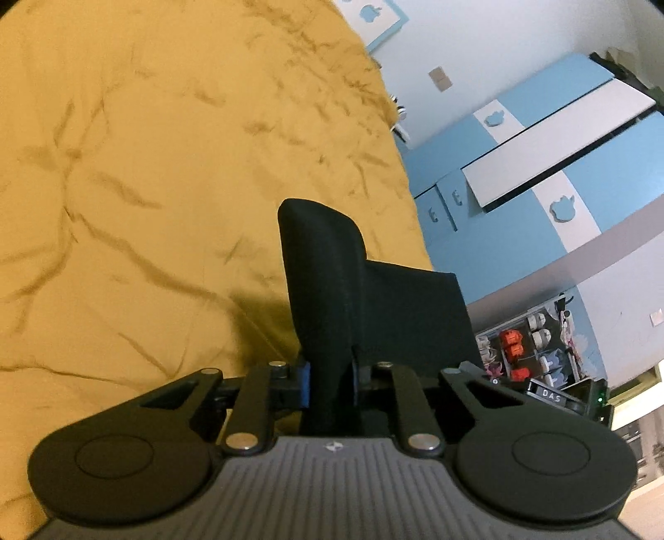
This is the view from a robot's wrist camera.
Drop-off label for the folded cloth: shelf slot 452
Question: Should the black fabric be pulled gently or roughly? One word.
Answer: Gently

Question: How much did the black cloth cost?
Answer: Can't tell from the photo.

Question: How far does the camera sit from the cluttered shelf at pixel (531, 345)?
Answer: Looks like 135.4 cm.

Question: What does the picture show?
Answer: A gripper is at a piece of black fabric on a yellow-covered bed, with blue and white furniture and a cluttered shelf in the background.

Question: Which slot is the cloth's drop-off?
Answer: Shelf slot 452

